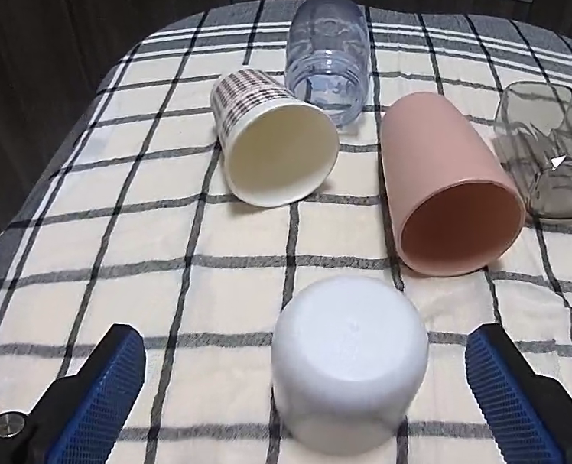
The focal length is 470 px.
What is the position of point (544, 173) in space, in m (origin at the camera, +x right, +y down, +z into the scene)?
(0.167, -0.036, 0.269)

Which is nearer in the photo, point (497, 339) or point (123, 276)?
point (497, 339)

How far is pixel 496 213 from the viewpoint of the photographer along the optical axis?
0.820ft

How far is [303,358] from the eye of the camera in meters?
0.171

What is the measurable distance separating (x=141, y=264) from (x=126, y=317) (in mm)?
38

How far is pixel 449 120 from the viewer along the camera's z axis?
26.7 cm

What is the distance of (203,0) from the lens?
862 mm

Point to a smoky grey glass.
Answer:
(552,149)

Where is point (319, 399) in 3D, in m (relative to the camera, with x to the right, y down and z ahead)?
(0.012, 0.062, 0.167)

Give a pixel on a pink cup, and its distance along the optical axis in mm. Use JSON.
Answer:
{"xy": [445, 183], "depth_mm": 221}

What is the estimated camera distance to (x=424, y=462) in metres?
0.199

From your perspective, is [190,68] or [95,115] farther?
[190,68]

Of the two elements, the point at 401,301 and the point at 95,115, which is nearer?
the point at 401,301

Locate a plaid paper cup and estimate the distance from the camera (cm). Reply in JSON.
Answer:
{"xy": [273, 141], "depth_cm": 28.0}

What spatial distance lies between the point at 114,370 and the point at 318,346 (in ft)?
0.301

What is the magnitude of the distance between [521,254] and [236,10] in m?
0.425

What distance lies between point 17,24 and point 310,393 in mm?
905

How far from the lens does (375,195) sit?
1.032 feet

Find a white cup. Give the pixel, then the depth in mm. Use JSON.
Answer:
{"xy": [349, 363], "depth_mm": 167}

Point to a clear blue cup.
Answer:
[328, 61]

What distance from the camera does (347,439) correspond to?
187 mm

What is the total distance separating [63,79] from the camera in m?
0.950
